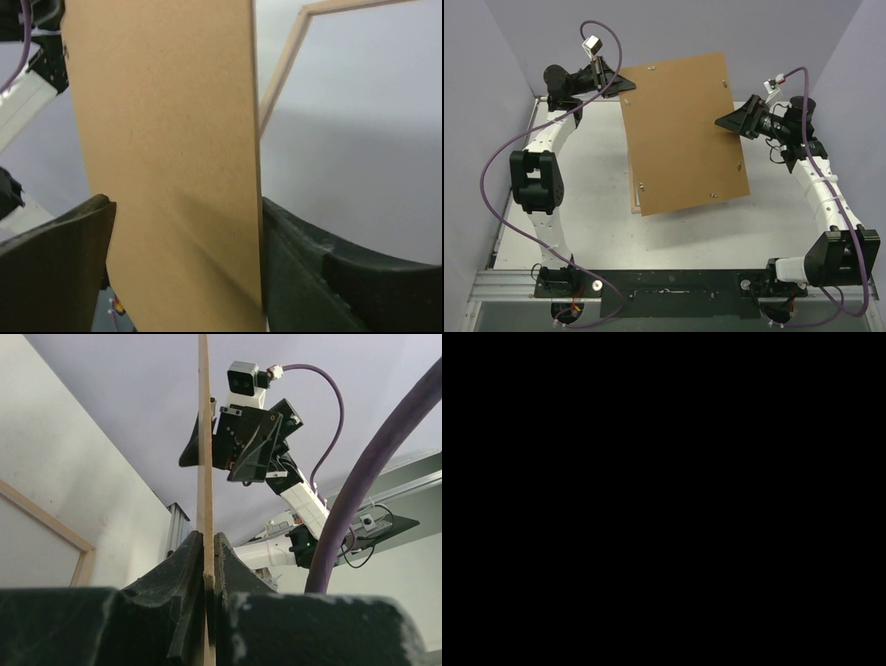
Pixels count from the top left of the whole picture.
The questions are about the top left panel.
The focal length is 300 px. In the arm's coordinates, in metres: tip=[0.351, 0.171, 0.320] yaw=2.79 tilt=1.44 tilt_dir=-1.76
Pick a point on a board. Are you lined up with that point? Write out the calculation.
Board: pixel (171, 138)
Where the gripper would land, going straight down: (187, 204)
Offset right in the image ≈ 0.006 m, ignoring height (the point only appears left of the landing spot because of the viewpoint)
Offset up in the image ≈ 0.031 m
Image right, in the arm's axes = (cos(yaw), sin(yaw)) = (cos(2.79), sin(2.79)) = (-0.939, 0.344)
Image up, in the arm's axes = (-sin(yaw), cos(yaw)) = (-0.344, -0.939)
Move = offset right × image right + offset up × image up = 0.006 × (-0.939, 0.344) + 0.031 × (-0.344, -0.939) = (-0.016, -0.027) m
Target = tip + move = (0.351, 0.171) + (-0.016, -0.027) = (0.335, 0.144) m
Length of the move = √((-0.016)² + (-0.027)²) = 0.031 m
Lined up (within 0.02 m)? 0.031 ≥ 0.02, so no
